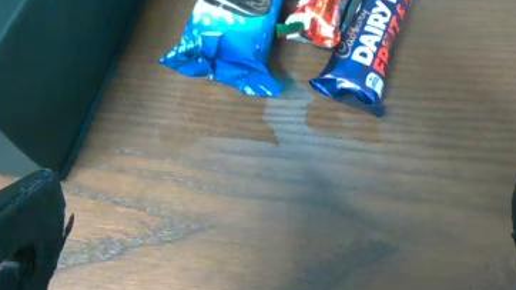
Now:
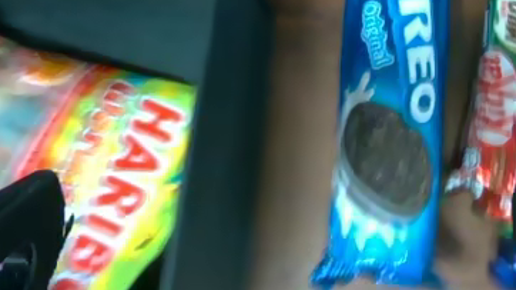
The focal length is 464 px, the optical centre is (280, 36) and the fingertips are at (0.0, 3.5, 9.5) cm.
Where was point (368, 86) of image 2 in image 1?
out of view
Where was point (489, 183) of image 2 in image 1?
[315, 13]
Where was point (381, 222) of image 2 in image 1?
[226, 10]
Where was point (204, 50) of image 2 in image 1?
out of view
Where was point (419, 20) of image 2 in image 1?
out of view
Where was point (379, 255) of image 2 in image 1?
[219, 29]
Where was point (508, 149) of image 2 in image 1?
out of view
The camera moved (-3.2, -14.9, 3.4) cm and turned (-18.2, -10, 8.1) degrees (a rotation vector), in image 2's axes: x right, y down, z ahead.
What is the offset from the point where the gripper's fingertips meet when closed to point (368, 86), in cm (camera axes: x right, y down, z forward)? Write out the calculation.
Same point in image 1: out of view, so can't triangulate
Estimated depth: about 19.3 cm
Right of the camera = (x - centre x) * depth / focal length = (368 - 280) * 19.3 / 464 = 3.7 cm
Down from the camera = (y - centre y) * depth / focal length = (86 - 36) * 19.3 / 464 = 2.1 cm
From the fingertips = (right, down, depth) - fingertips = (3.7, 2.1, 19.3) - (0.0, 3.5, 9.5) = (3.7, -1.4, 9.8) cm
Would the fingertips close on that exact spot? no
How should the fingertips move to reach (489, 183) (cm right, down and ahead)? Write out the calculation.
Same point in image 1: (315, 13)
Lens distortion: small
Without the rotation = (315, 13) rotated by (18.2, 10, -8.1) degrees = (389, -157)
Shift in y = -157 - 183 = -340 px
Pixels from centre = -157 - 36 = -193 px
Depth = (focal length * move down - pixels from centre * move ahead) / shift = (464 * (-14.9) - (-193) * 3.4) / (-340) = (-6913.6 - (-656.2)) / (-340) = -6257.4 / (-340) = 18.4 cm
Right of the camera = (x - centre x) * depth / focal length = (489 - 280) * 18.4 / 464 = 8.3 cm
Down from the camera = (y - centre y) * depth / focal length = (183 - 36) * 18.4 / 464 = 5.8 cm
From the fingertips = (right, down, depth) - fingertips = (8.3, 5.8, 18.4) - (0.0, 3.5, 9.5) = (8.3, 2.3, 8.9) cm
Would the fingertips close on that exact spot? no
